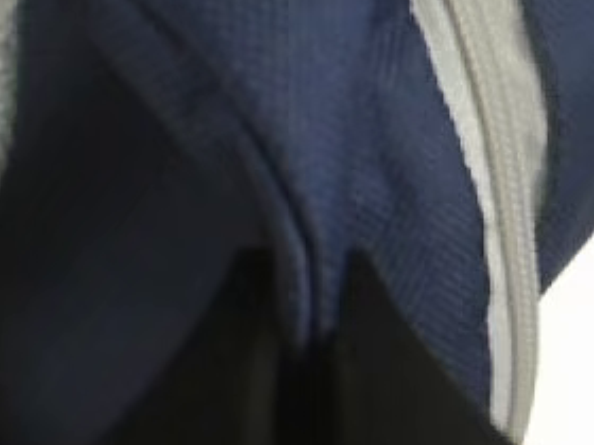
| distance camera to the surface at (319,350) | 10.4cm. |
| camera depth of the surface at (355,282) | 11.2cm. |
| farther one between the surface at (272,272) and the surface at (588,306) | The surface at (588,306). |
| the surface at (493,202) distance from the surface at (194,70) | 5.0cm. |
| spatial distance the surface at (319,350) to the surface at (287,212) | 1.5cm. |
| the surface at (493,202)/the surface at (194,70) farther from lens | The surface at (493,202). |
| depth at the surface at (287,212) | 11.0cm. |
